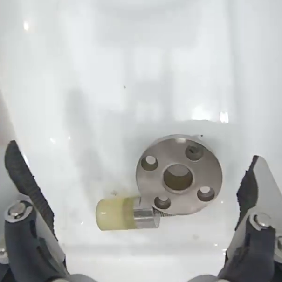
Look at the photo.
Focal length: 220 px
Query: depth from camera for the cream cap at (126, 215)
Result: 6.7 inches
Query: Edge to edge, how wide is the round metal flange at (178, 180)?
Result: 2.2 inches
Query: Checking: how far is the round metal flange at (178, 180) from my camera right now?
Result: 5.9 inches
